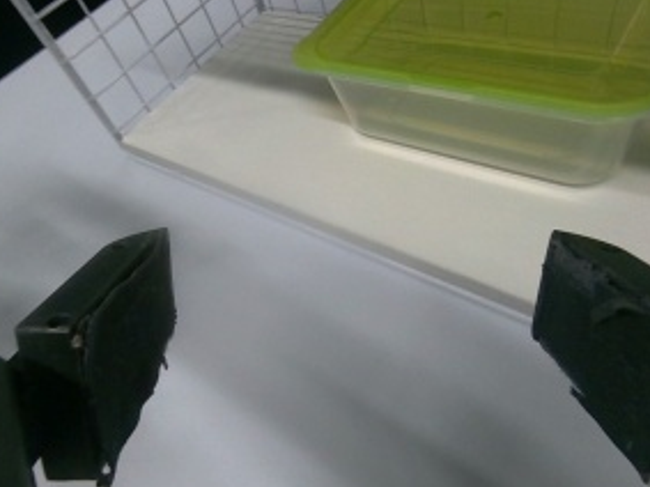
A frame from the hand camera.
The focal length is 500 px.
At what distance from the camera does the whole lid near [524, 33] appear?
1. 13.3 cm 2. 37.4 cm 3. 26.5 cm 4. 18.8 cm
3
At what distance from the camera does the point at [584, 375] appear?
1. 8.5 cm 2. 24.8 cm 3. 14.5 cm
1
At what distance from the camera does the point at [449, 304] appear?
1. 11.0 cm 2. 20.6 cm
2
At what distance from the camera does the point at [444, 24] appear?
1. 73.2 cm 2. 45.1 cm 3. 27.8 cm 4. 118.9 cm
3
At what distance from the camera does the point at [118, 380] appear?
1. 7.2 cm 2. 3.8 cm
1
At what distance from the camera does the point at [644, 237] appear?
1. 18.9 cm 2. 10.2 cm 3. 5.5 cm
1
